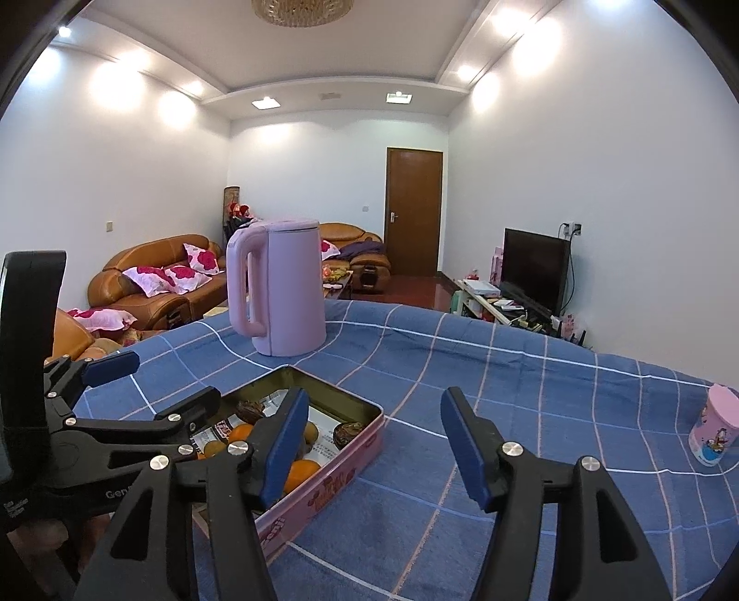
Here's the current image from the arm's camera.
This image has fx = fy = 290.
Tell me: the spot at <174, 356> or the spot at <283, 124>, which is nearer the camera?
Answer:
The spot at <174, 356>
Depth-wise, which is further back, the spot at <520, 127> or the spot at <431, 193>?
Answer:
The spot at <431, 193>
Report the depth value at the spot at <184, 287>. [m]
Answer:
Around 2.08 m
Compute the depth of the spot at <499, 463> in camera coordinates. [m]
Answer:
Around 0.07 m
Could you check if the spot at <278, 186> is closer to the camera than 2.3 m? Answer yes or no.
Answer:
No
Taking depth into account, what's the distance between the spot at <520, 127> and the spot at <278, 186>? [m]
Answer:
Around 3.51 m
